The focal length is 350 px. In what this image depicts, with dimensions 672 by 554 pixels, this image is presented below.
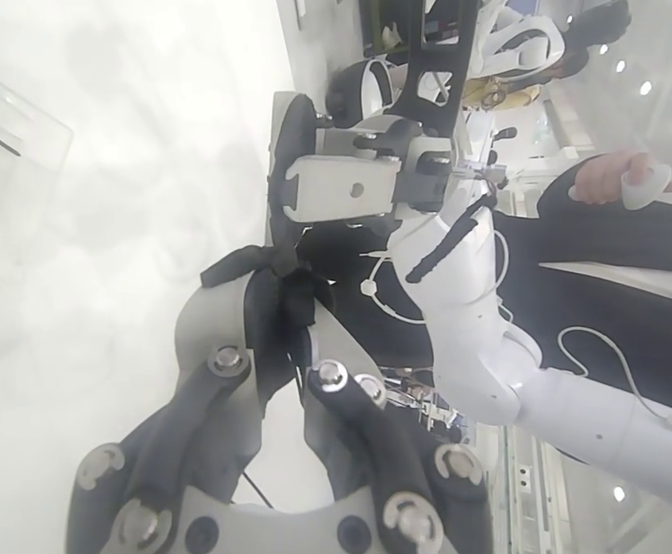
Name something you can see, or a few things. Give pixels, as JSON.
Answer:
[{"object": "clear tray", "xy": [33, 133]}]

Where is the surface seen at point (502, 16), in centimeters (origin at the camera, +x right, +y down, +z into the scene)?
(83.9, -135.9, 202.3)

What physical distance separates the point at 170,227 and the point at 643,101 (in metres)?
6.944

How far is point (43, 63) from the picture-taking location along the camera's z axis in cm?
19.8

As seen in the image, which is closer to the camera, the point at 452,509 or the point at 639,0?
the point at 452,509

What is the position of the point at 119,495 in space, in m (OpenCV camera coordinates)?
(-0.040, 0.041, 0.060)

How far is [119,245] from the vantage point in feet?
0.830

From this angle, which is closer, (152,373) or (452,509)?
(452,509)

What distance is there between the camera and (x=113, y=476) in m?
0.062

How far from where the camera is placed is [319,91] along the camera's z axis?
2.191 m

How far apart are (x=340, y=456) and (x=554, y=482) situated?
4.926 m

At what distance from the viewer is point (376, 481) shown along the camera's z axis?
66mm

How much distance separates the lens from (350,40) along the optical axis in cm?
264.4

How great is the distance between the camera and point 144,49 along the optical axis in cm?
27.0

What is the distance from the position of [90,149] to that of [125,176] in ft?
0.102

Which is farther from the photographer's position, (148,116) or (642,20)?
(642,20)

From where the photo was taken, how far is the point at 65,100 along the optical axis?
0.692ft
